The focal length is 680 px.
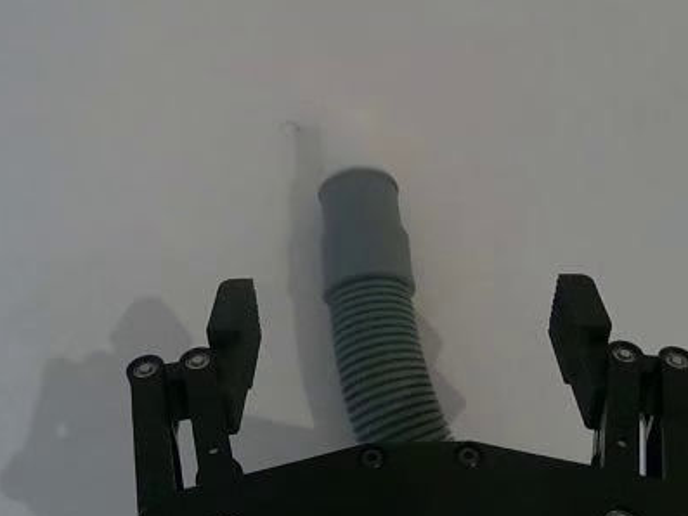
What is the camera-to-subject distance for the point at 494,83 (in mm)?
266

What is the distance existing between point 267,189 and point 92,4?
102 millimetres

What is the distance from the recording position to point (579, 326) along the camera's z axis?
5.94 inches

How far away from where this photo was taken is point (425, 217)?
0.24 m

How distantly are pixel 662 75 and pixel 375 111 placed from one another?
128mm

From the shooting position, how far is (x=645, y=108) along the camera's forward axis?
270 mm

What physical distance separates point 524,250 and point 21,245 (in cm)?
16.5

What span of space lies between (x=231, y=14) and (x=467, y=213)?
12.0 centimetres

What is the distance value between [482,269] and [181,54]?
135 millimetres

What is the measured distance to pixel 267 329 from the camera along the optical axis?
217 millimetres

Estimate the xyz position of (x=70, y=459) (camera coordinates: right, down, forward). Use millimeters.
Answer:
(-75, 56, 195)

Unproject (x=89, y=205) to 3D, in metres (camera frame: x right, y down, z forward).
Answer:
(-0.082, -0.017, 0.225)

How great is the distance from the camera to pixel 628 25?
0.943 ft

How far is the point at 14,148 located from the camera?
22.9 cm

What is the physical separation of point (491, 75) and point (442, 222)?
0.07 metres

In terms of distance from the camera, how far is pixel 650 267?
0.788ft

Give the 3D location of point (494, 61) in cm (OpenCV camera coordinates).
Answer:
(6.1, -8.0, 27.1)

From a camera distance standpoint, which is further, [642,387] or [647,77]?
[647,77]

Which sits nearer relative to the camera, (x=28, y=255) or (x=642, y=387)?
(x=642, y=387)

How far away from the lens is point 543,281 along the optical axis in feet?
0.77

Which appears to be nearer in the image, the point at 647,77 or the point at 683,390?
the point at 683,390
